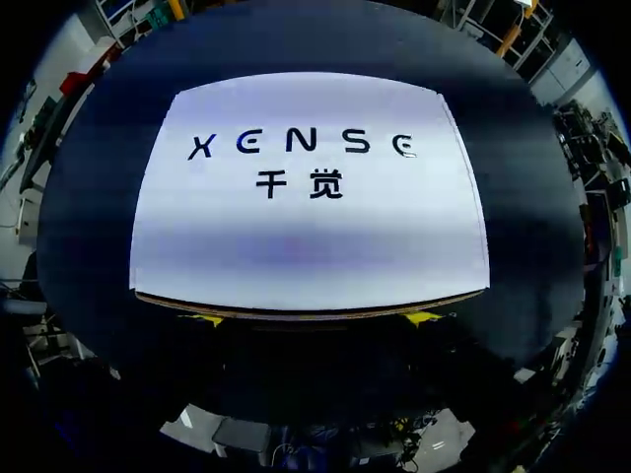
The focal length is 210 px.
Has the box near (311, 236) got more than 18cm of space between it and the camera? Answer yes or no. no
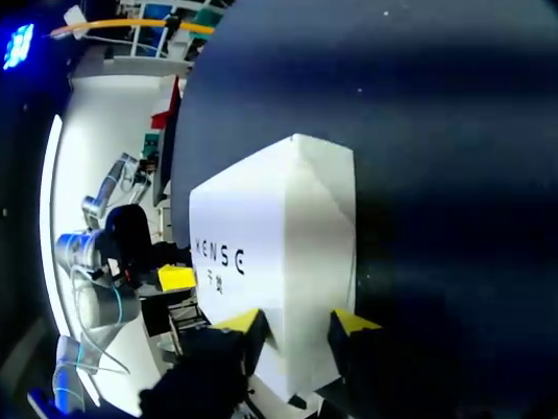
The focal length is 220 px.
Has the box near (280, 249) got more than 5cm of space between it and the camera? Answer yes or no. yes
